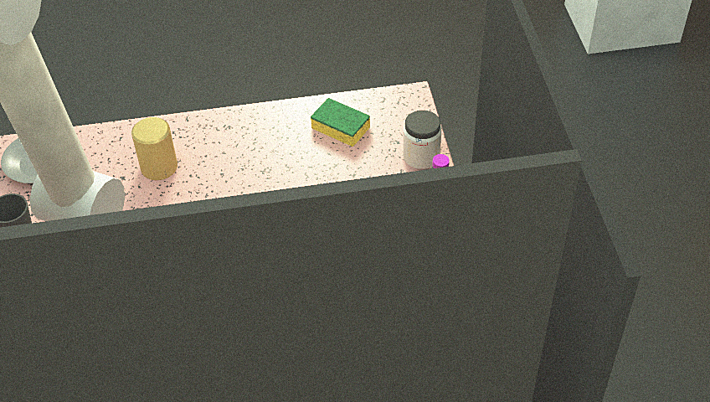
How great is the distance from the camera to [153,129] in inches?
79.51

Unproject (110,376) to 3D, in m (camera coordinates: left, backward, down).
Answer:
(0.348, -1.495, 0.250)

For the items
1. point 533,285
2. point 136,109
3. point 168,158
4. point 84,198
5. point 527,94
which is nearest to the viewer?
point 533,285

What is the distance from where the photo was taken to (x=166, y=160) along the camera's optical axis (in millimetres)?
2046

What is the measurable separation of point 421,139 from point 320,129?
0.783 feet

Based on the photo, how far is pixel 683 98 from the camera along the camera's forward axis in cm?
322.5

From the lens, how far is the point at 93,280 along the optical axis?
4.358ft

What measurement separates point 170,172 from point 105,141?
0.18 metres

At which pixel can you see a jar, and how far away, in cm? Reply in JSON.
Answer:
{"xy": [421, 139], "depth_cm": 202.3}

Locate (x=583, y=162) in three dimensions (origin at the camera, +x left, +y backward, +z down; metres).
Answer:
(-0.366, -1.676, -0.062)

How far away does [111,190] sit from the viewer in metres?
1.80

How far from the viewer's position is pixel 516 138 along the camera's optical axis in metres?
2.05

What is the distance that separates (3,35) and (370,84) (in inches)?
77.48

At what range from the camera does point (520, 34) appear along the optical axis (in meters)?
1.92

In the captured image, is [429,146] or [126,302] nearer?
[126,302]

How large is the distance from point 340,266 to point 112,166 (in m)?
0.87

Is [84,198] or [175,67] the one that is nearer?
[84,198]

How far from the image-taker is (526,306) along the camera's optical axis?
1537mm
